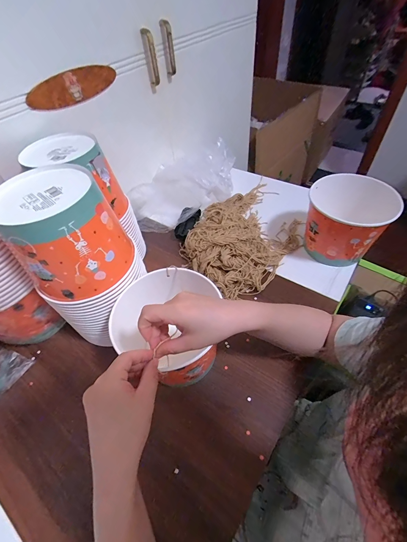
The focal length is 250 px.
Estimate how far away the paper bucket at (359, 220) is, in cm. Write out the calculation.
Opposite edges: (307, 213), (402, 213)
Real span ≈ 20.8 cm
Span in the image = 402 - 307 = 95 px
Distance from the camera = focal length × real span / span in the image = 250 × 20.8 / 95 = 54.7 cm
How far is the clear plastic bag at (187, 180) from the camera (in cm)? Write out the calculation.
Opposite edges: (135, 216), (233, 160)
Real span ≈ 30.8 cm
Span in the image = √((233 - 135)² + (216 - 160)²) = 113 px
Distance from the camera = focal length × real span / span in the image = 250 × 30.8 / 113 = 68.1 cm
